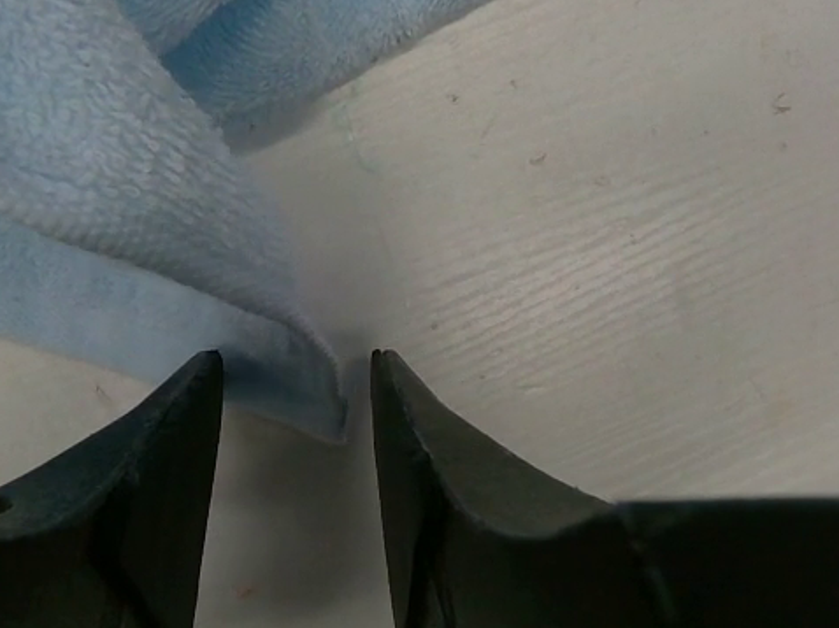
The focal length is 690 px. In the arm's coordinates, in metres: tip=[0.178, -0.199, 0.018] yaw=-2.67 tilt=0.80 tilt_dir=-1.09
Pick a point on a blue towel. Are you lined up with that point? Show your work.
Blue towel: at (30, 25)
Where the gripper would land if lowered vertically: (298, 363)
Error right in the image ≈ -0.026 m
Error up in the image ≈ 0.051 m
Image right, in the arm's axes = (cos(yaw), sin(yaw)) = (cos(-2.67), sin(-2.67)) = (-0.891, -0.454)
Image up, in the arm's axes = (-sin(yaw), cos(yaw)) = (0.454, -0.891)
Move = error right × image right + error up × image up = -0.026 × (-0.891, -0.454) + 0.051 × (0.454, -0.891) = (0.046, -0.034) m
Goal = tip + move = (0.178, -0.199) + (0.046, -0.034) = (0.224, -0.233) m
Distance to move = √(0.046² + (-0.034)²) = 0.057 m
Lined up (within 0.02 m)? 0.057 ≥ 0.02, so no
